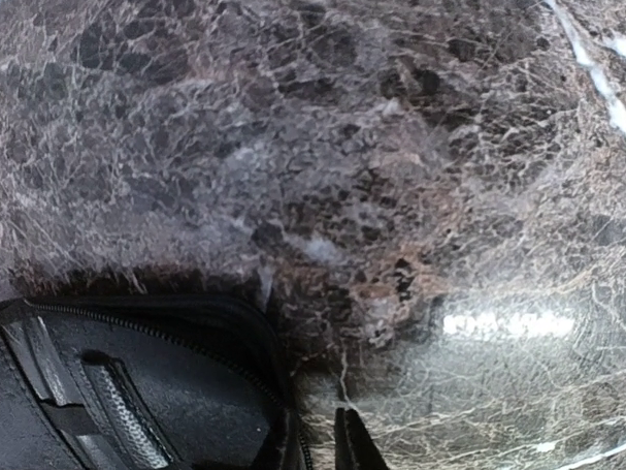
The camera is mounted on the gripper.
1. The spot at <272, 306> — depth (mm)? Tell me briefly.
94 mm, roughly.
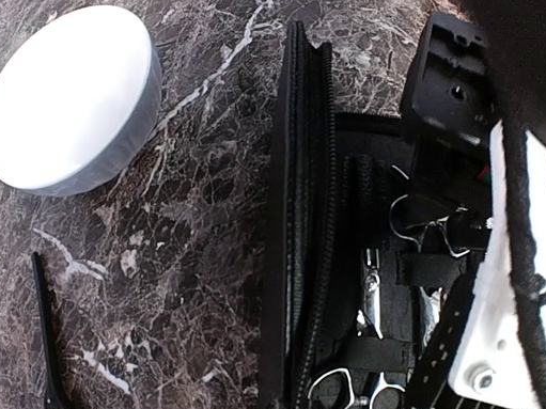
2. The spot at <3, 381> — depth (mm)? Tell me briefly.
192 mm, roughly.
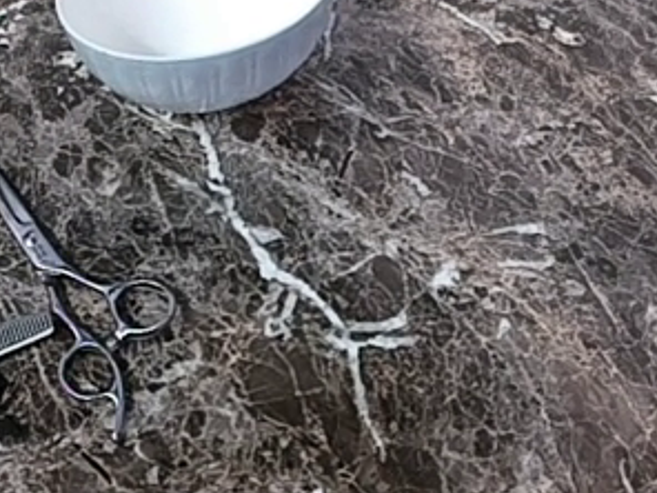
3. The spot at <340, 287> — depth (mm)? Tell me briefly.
299 mm, roughly.
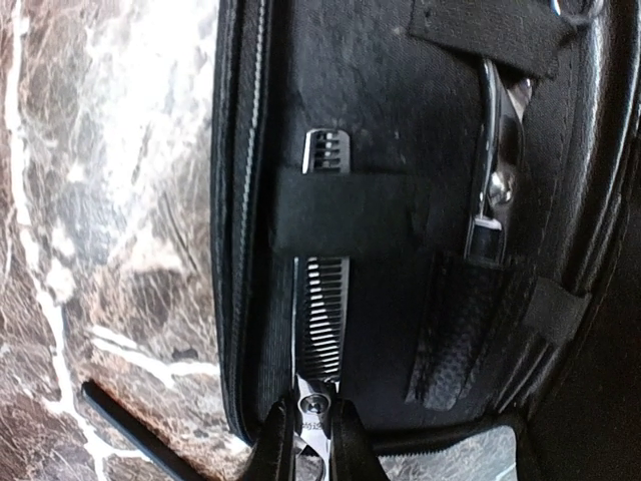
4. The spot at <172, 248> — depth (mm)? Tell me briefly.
82 mm, roughly.
